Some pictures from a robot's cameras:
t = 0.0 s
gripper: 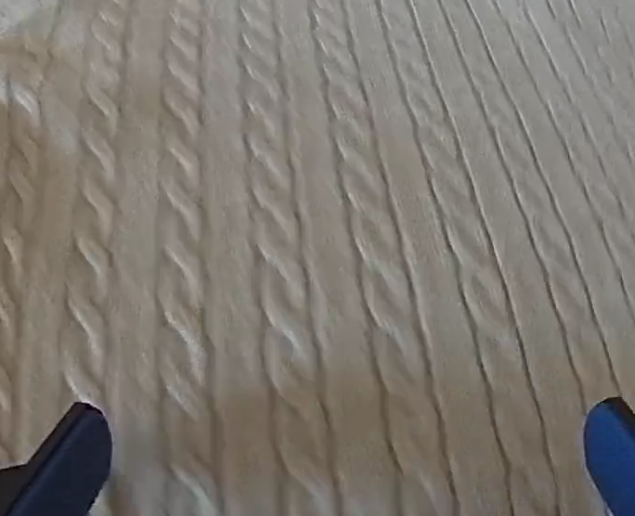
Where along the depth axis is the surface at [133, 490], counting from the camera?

approx. 10.7cm

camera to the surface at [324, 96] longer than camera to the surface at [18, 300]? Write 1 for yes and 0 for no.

1

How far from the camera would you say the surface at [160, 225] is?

approx. 14.1cm

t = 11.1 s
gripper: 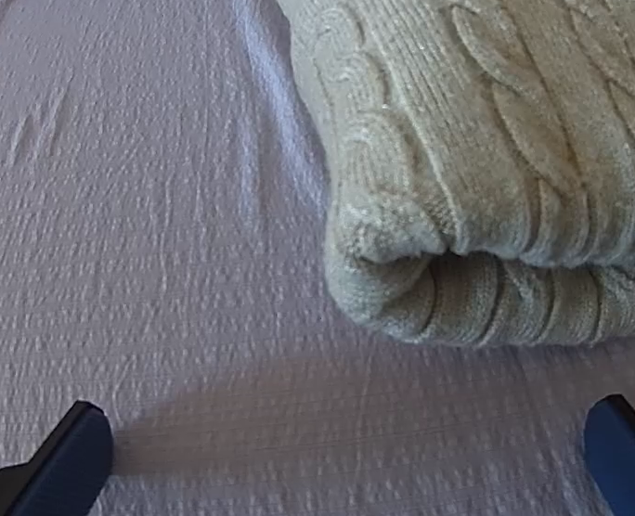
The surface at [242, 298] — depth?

approx. 10.7cm

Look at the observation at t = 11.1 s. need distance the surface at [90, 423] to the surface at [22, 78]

approx. 12.7cm

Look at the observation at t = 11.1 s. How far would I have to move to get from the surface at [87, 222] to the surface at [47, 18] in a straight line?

approx. 11.2cm

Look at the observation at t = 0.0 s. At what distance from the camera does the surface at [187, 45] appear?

approx. 18.0cm

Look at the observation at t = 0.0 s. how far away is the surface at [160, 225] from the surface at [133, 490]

approx. 6.6cm

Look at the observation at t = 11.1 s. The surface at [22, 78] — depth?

approx. 15.8cm

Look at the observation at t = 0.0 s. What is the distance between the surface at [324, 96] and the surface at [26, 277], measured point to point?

approx. 10.2cm

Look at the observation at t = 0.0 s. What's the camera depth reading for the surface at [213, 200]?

approx. 14.7cm

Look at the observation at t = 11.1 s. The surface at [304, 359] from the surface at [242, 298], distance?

approx. 1.8cm

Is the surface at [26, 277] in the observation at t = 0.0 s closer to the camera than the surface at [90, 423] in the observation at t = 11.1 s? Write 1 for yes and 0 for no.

0

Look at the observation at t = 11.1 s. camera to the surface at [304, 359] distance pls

approx. 9.8cm

